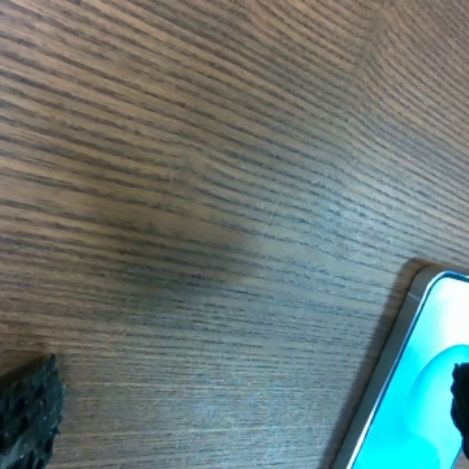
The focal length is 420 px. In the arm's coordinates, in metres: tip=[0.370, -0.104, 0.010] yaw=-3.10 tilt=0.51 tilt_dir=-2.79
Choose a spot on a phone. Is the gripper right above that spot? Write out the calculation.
Phone: pixel (461, 319)
Where the gripper would land: (218, 333)
Error right in the picture: about 0.094 m
Error up in the picture: about -0.016 m, ignoring height (the point only appears above the landing spot because of the viewpoint)
Picture right, in the arm's axes = (cos(yaw), sin(yaw)) = (cos(-3.10), sin(-3.10)) = (-0.999, -0.042)
Picture up, in the arm's axes = (-sin(yaw), cos(yaw)) = (0.042, -0.999)
Move = error right * picture right + error up * picture up = 0.094 * (-0.999, -0.042) + (-0.016) * (0.042, -0.999) = (-0.095, 0.012) m
Target = tip + move = (0.370, -0.104) + (-0.095, 0.012) = (0.275, -0.092) m
Distance to move = sqrt((-0.095)^2 + 0.012^2) = 0.096 m
Lined up (within 0.02 m)? 0.096 >= 0.02, so no
